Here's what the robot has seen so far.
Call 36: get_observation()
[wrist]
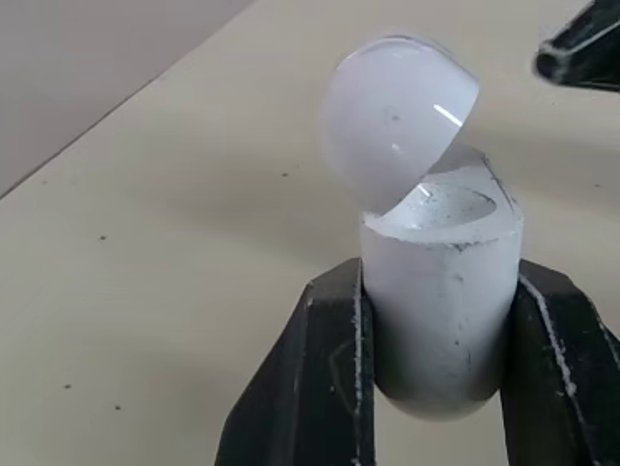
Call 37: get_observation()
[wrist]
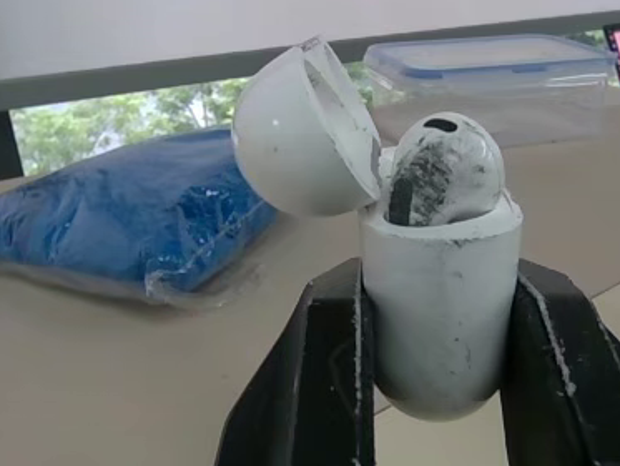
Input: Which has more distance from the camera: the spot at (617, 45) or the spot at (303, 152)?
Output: The spot at (617, 45)
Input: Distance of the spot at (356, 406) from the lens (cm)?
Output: Approximately 6.4 cm
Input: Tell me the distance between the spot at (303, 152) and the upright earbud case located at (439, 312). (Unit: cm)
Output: Approximately 2.4 cm
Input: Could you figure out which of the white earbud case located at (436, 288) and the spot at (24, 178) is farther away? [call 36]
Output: The spot at (24, 178)
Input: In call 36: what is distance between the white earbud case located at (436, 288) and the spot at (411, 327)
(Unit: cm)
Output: Approximately 0.6 cm
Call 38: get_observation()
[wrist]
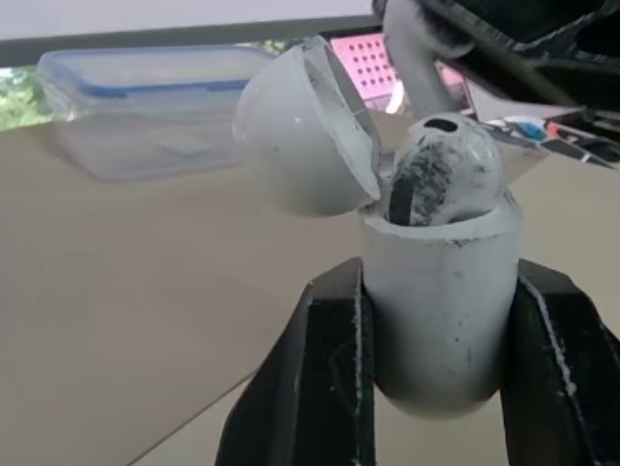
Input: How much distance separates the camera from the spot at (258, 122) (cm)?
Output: Approximately 7.4 cm
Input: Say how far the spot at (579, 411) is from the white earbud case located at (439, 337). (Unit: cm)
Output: Approximately 2.0 cm
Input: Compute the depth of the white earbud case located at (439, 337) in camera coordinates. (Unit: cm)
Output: Approximately 7.7 cm
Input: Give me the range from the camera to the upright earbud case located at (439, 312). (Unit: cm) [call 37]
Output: Approximately 7.5 cm
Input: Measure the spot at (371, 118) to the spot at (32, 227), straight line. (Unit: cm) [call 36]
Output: Approximately 19.8 cm
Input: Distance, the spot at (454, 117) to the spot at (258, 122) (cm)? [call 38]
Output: Approximately 2.3 cm
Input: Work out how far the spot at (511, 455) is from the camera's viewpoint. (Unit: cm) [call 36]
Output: Approximately 7.8 cm
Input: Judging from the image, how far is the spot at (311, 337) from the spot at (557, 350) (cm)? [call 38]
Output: Approximately 2.7 cm
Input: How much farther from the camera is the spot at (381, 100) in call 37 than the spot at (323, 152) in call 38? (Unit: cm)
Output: 46.5 cm
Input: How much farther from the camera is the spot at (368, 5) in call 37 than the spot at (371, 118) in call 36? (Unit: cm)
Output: 72.1 cm
